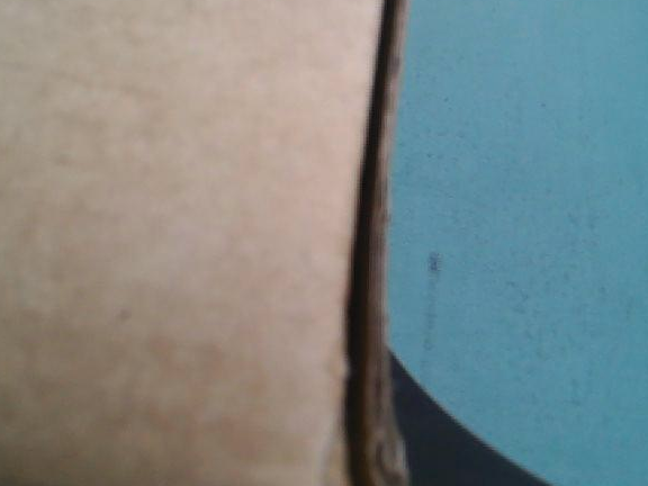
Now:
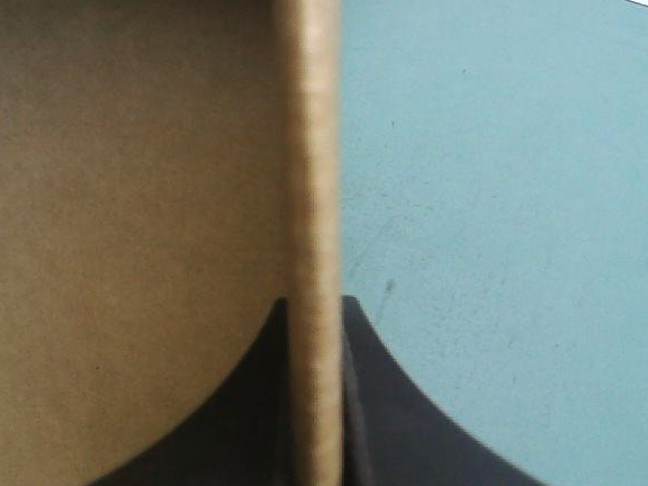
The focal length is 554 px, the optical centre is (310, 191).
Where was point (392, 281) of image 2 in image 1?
[435, 255]
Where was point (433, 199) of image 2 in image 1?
[462, 121]
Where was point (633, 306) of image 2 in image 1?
out of view
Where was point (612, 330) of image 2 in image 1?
out of view
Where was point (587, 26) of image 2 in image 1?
out of view
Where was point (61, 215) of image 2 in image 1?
out of view
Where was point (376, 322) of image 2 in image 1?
[428, 325]
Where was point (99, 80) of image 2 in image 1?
out of view
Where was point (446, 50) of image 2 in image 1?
out of view
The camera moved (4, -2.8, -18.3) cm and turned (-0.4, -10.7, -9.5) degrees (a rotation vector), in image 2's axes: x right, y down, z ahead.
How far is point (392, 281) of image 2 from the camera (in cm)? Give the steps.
Match in image 1: (435, 255)
Lens distortion: small
With the camera's turn undone = (435, 255) rotated by (0.4, 10.7, 9.5) degrees = (536, 285)
Disparity in x = 536 - 392 = 144 px
Pixels from centre = 536 - 310 = 226 px
Depth = (focal length * move right - pixels from centre * move ahead) / disparity = (554 * 4 - 226 * (-18.3)) / 144 = (2216 - (-4135.8)) / 144 = 6351.8 / 144 = 44.1 cm
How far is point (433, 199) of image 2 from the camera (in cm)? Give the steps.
Match in image 1: (462, 121)
Lens distortion: small
With the camera's turn undone = (462, 121) rotated by (0.4, 10.7, 9.5) degrees = (591, 149)
Disparity in x = 591 - 433 = 158 px
Pixels from centre = 591 - 310 = 281 px
Depth = (focal length * move right - pixels from centre * move ahead) / disparity = (554 * 4 - 281 * (-18.3)) / 158 = (2216 - (-5142.3)) / 158 = 7358.3 / 158 = 46.6 cm
